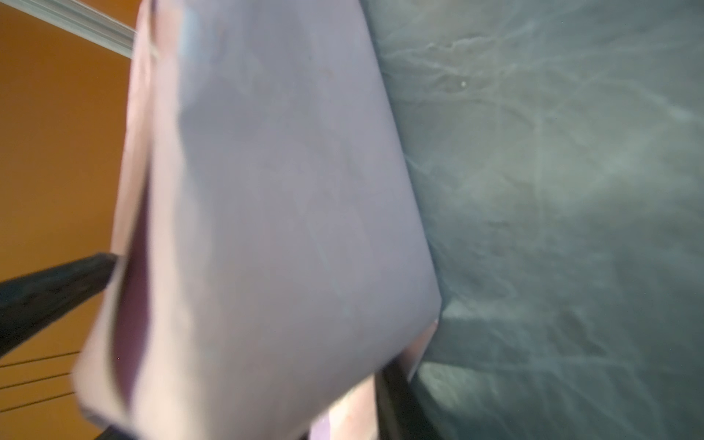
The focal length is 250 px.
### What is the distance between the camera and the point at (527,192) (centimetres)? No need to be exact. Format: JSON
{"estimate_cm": 7}

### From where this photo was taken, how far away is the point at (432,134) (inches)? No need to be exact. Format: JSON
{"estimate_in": 4}

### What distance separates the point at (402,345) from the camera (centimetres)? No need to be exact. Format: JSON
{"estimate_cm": 7}

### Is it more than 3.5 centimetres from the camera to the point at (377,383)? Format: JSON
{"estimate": true}

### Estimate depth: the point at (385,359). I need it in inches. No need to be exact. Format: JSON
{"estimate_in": 3}

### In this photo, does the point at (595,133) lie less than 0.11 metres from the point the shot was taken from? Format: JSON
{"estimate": true}

